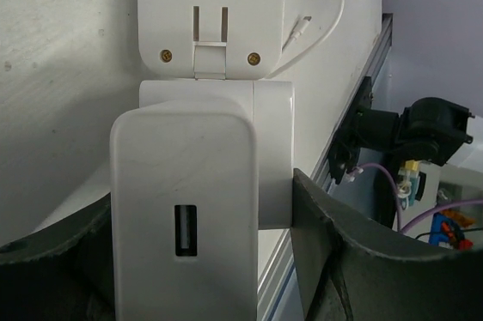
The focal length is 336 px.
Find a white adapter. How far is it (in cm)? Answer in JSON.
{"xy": [211, 12], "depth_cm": 14.2}
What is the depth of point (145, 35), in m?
0.145
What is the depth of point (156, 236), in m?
0.078
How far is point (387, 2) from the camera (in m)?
0.678
